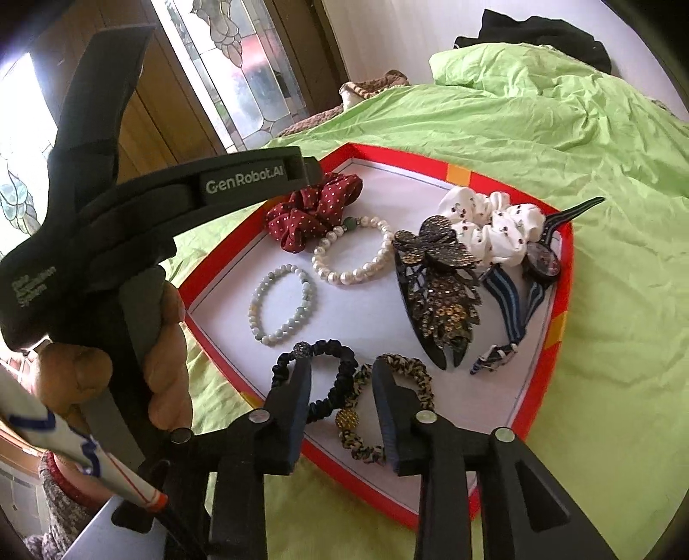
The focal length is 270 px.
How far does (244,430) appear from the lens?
6.9 cm

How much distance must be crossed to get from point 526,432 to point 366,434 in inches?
3.45

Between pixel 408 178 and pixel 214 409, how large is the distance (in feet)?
0.931

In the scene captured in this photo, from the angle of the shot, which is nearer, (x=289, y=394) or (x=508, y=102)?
(x=289, y=394)

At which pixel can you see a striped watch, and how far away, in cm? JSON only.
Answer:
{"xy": [512, 297], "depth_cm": 14.9}

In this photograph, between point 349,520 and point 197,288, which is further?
point 197,288

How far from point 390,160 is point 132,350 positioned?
29.1 cm

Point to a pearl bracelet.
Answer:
(353, 254)

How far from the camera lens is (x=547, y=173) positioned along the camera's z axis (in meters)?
0.236

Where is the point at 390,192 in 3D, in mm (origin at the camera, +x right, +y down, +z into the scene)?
(51, -106, 250)

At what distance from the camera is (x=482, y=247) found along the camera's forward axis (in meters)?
0.152

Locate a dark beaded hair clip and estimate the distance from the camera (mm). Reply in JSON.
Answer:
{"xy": [439, 280], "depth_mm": 136}

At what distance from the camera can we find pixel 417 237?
0.148 m

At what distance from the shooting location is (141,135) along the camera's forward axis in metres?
0.502

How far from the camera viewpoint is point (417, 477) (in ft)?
0.378

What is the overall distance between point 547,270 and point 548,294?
0.060ft

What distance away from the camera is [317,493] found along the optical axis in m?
0.117

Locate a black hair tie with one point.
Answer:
(327, 379)

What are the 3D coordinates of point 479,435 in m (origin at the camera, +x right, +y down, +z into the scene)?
(0.046, 0.045, 0.069)

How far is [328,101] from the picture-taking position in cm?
84.6

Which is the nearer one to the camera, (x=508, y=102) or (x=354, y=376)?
(x=354, y=376)

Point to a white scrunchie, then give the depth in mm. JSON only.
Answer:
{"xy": [495, 224], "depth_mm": 154}

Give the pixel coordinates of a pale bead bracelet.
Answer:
[282, 303]
